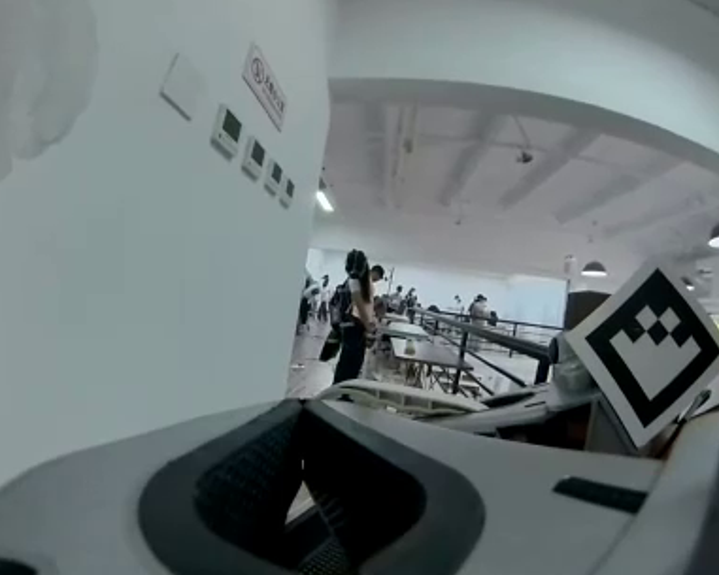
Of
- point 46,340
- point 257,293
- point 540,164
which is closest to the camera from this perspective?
point 46,340

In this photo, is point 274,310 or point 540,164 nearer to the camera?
point 274,310

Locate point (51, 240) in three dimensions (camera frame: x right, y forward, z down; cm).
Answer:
(-32.8, 19.7, -4.4)

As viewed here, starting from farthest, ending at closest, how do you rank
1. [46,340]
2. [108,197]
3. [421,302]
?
1. [421,302]
2. [108,197]
3. [46,340]

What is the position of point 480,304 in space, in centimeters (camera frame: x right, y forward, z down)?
(244.4, 578.5, 36.1)

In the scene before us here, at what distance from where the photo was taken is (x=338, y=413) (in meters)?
0.10

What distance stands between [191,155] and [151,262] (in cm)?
20.3

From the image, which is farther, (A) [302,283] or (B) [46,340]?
(A) [302,283]

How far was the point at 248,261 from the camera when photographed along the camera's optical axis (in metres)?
0.70

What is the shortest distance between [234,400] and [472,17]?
2.01 meters

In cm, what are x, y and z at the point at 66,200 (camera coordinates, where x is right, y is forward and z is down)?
(-32.1, 20.6, -9.2)

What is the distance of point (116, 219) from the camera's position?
0.28m

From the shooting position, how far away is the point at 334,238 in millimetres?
5399

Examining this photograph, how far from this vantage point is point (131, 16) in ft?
0.65

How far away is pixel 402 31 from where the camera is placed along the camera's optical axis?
1139 mm

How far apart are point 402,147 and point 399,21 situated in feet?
8.57

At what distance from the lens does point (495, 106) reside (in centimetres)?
124.8

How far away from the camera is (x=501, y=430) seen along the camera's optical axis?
15.1 cm

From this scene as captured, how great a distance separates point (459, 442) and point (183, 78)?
0.56m

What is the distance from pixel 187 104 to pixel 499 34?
1582 mm

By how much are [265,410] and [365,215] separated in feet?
17.61

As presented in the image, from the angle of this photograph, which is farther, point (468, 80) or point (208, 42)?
point (468, 80)

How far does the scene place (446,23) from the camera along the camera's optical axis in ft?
3.68
